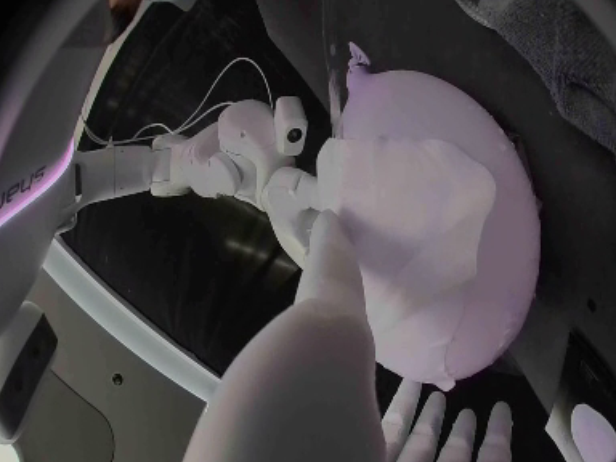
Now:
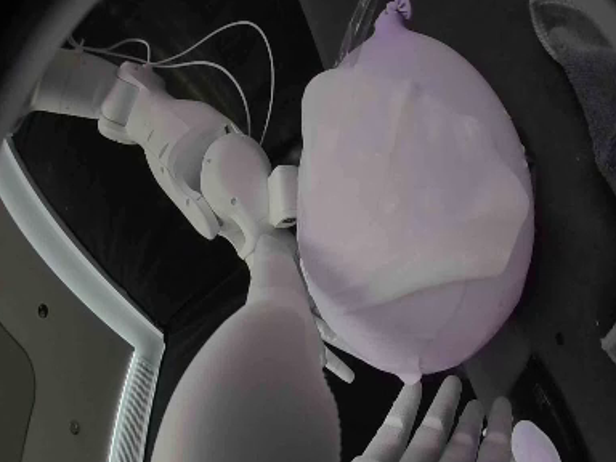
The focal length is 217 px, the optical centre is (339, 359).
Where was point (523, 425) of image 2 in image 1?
[580, 410]
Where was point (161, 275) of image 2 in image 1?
[225, 333]
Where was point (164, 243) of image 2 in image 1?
[224, 304]
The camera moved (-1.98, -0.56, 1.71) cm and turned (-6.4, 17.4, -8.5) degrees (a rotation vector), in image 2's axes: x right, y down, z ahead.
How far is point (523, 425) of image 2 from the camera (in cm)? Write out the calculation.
In image 1: (580, 410)
Lens distortion: too large to triangulate
Estimated depth ≈ 16.6 cm
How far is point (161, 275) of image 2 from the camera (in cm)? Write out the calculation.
In image 1: (225, 333)
Lens distortion: too large to triangulate
Estimated depth ≈ 107.1 cm
